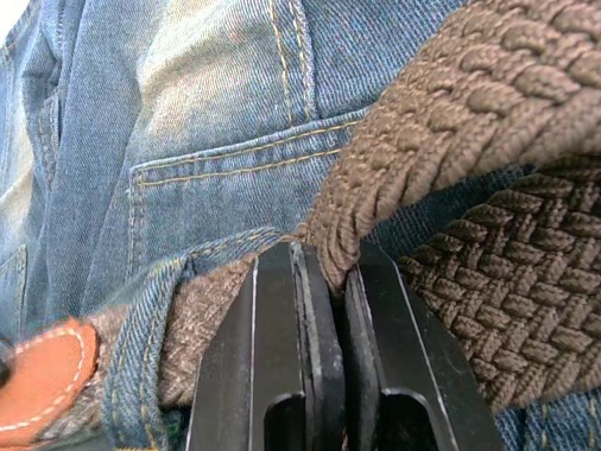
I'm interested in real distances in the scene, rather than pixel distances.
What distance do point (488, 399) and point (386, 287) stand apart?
0.03 metres

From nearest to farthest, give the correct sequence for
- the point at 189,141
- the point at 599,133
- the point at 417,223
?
the point at 599,133 → the point at 417,223 → the point at 189,141

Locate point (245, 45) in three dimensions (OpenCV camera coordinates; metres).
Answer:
(-0.016, -0.052, 0.135)

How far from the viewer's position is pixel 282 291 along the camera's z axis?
0.230 feet

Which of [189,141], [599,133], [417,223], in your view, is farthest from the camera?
[189,141]

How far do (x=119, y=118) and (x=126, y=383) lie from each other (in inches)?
5.16

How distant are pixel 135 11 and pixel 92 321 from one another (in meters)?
0.14

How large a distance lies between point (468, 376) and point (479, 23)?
5.0 cm

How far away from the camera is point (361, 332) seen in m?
0.06

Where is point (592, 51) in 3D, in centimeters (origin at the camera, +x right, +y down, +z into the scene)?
(3.6, -2.2, 5.8)

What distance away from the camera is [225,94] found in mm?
140

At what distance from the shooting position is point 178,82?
161 millimetres

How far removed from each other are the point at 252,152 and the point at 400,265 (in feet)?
0.20

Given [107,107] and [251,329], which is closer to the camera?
[251,329]

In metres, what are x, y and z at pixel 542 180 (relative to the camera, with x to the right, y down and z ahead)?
(0.040, -0.007, 0.075)

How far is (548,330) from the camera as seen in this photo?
7.0cm

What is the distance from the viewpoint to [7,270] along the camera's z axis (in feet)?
0.94

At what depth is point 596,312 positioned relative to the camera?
6.8 centimetres

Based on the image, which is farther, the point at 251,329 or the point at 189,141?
the point at 189,141

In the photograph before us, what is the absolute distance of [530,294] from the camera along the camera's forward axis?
7.3 cm

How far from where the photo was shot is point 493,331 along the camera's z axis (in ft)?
0.25

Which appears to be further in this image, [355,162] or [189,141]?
[189,141]

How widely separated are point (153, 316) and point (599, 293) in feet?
0.30
